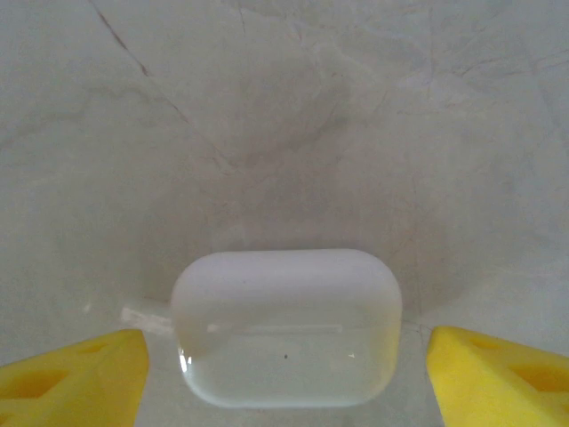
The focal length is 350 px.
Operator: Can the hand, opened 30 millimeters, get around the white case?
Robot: nope
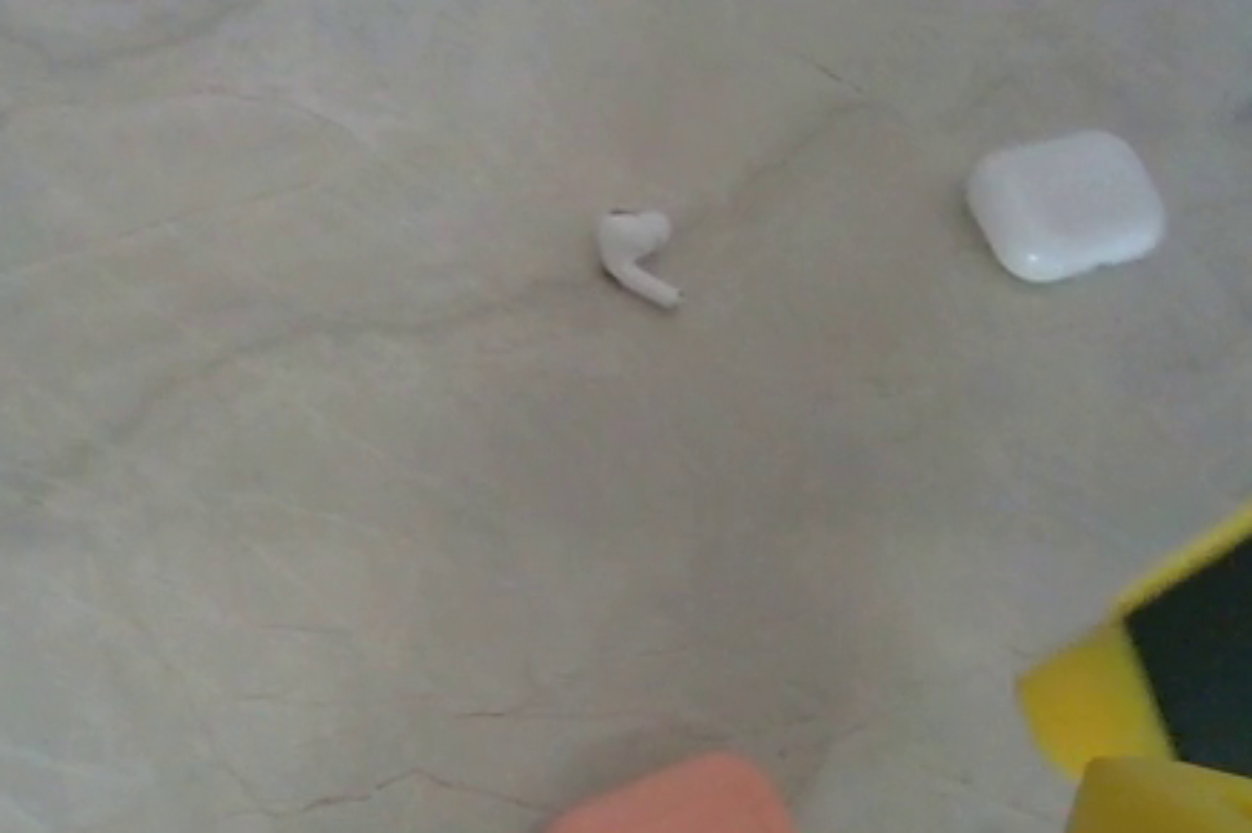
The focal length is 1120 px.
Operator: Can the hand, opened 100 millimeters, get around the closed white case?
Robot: yep
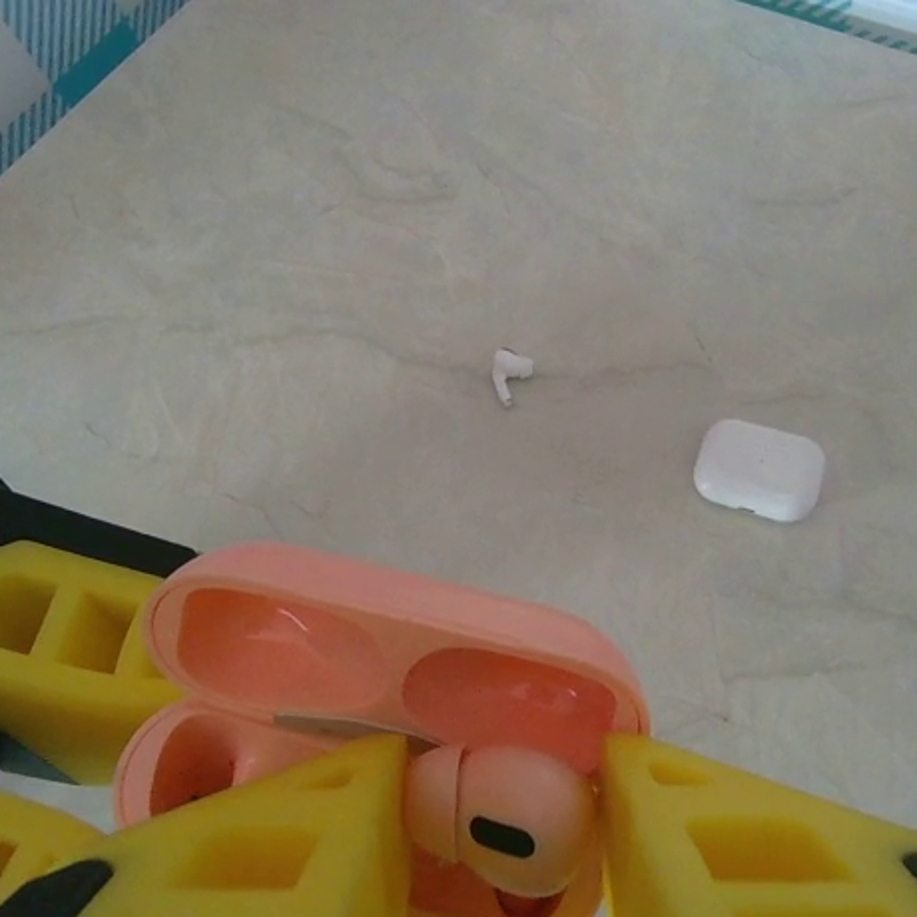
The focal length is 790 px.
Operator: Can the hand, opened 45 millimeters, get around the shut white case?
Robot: nope
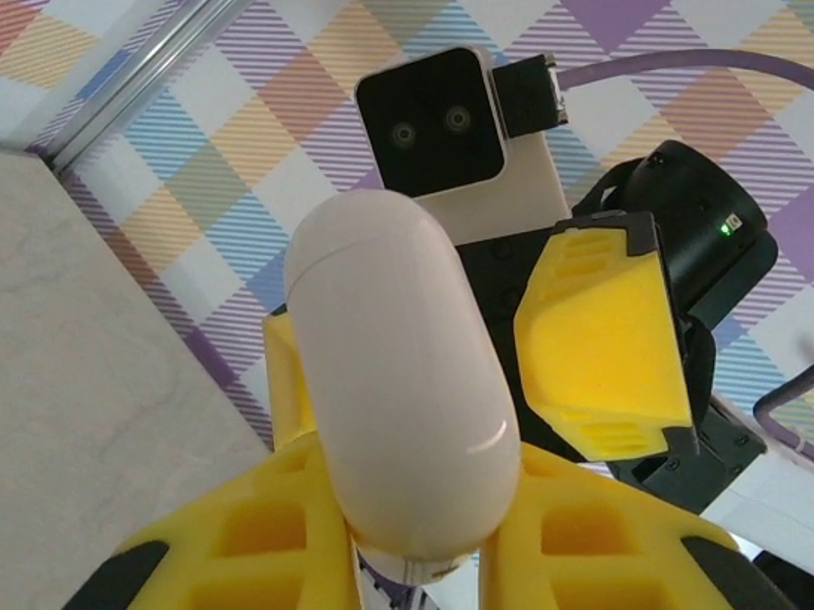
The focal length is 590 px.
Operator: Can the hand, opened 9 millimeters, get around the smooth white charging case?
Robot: nope
